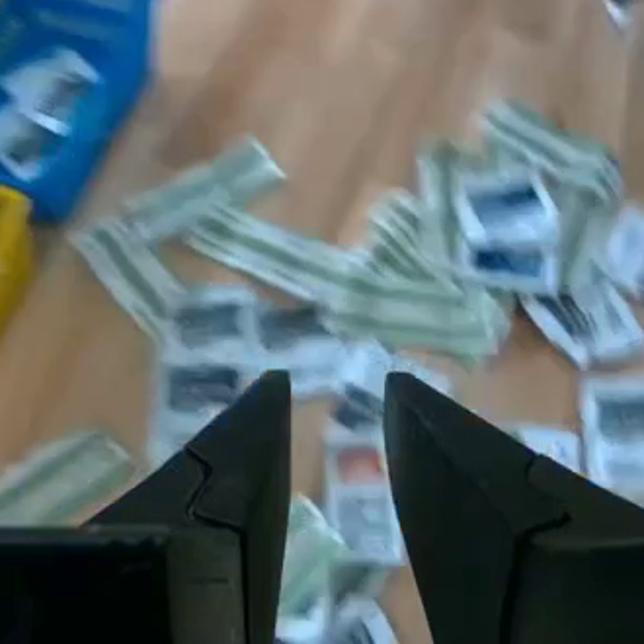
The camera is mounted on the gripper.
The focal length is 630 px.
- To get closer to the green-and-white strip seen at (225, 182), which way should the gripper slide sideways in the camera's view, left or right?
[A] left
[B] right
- A
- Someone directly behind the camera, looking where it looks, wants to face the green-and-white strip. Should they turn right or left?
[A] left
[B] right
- A
